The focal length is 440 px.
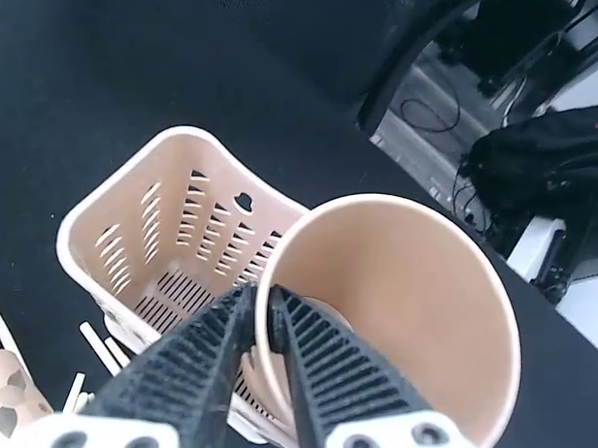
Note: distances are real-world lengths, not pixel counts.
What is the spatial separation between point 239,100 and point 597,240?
33.20 inches

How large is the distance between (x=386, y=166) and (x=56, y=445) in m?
0.357

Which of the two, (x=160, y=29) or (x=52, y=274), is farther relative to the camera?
(x=160, y=29)

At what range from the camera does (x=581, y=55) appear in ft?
3.896

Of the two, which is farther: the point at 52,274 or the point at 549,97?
the point at 549,97

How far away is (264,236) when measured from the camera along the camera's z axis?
236 millimetres

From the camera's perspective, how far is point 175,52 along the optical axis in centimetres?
36.1

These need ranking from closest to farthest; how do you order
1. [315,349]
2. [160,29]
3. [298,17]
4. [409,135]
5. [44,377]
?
[315,349] < [44,377] < [160,29] < [298,17] < [409,135]

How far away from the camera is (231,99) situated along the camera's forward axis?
14.36 inches

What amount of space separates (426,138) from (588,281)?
1.612 ft

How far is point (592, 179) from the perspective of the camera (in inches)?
36.55

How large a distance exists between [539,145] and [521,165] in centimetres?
5.4

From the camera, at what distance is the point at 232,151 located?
1.180 feet

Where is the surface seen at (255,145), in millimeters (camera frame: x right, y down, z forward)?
(-35, -64, 359)

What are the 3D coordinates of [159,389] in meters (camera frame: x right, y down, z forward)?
(-0.028, 0.033, 0.087)

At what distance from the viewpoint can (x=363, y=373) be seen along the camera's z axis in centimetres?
9.5

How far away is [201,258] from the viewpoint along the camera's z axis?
29.6cm
